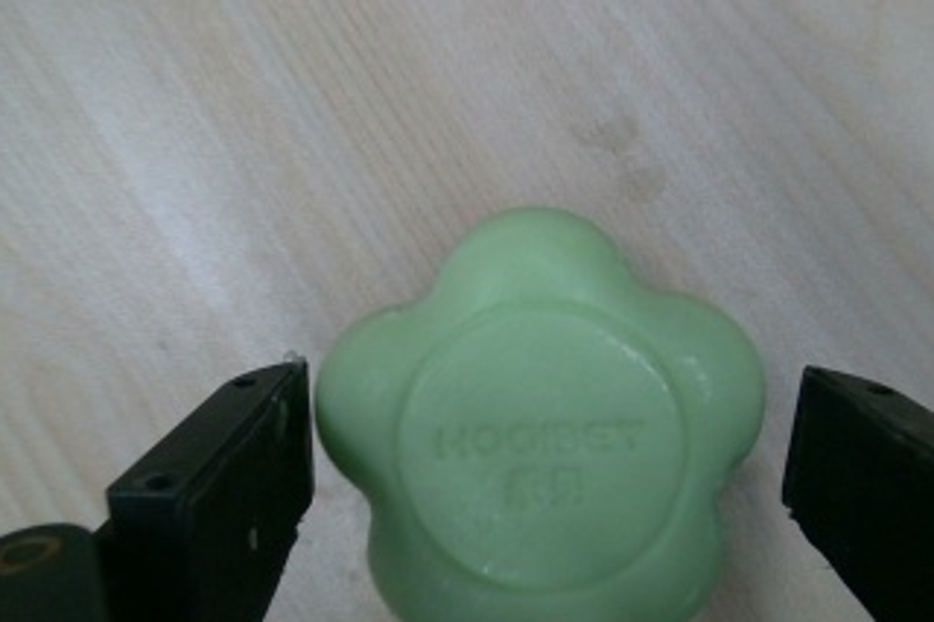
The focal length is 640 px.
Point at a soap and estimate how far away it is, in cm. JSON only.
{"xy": [541, 401], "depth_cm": 8.3}
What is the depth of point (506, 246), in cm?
8.6
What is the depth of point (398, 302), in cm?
11.8
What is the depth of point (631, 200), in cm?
11.7
